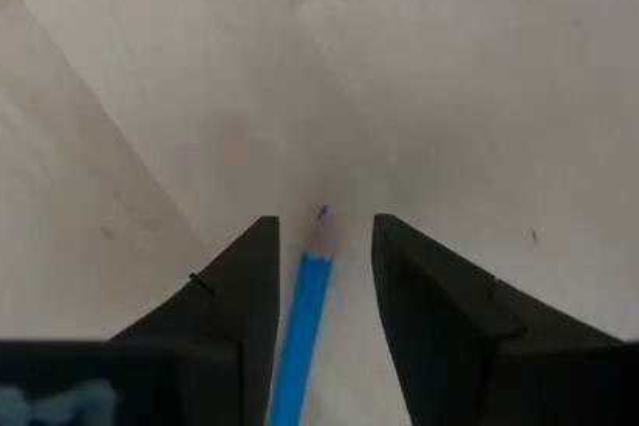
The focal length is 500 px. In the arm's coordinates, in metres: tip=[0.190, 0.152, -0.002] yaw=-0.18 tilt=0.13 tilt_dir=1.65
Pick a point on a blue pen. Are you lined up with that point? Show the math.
Blue pen: pixel (302, 332)
Spot straight below the gripper: (322, 217)
Offset right in the picture ≈ -0.004 m
Offset up in the picture ≈ -0.028 m
Picture right, in the arm's axes = (cos(yaw), sin(yaw)) = (cos(-0.18), sin(-0.18)) = (0.984, -0.179)
Picture up, in the arm's axes = (-sin(yaw), cos(yaw)) = (0.179, 0.984)
Move = offset right × picture right + offset up × picture up = -0.004 × (0.984, -0.179) + (-0.028) × (0.179, 0.984) = (-0.009, -0.027) m
Target = tip + move = (0.190, 0.152) + (-0.009, -0.027) = (0.181, 0.125) m
Length of the move = √((-0.009)² + (-0.027)²) = 0.028 m
Lined up (within 0.02 m)? 0.028 ≥ 0.02, so no
